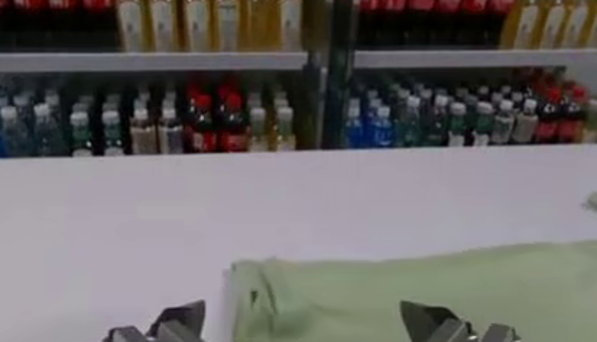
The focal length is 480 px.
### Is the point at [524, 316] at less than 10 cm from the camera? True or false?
false

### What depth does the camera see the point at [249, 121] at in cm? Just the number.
123.7

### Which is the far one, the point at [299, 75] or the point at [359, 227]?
point at [299, 75]

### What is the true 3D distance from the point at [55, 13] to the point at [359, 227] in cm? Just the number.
95.5

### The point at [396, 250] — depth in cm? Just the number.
35.6

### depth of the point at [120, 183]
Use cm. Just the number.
40.9

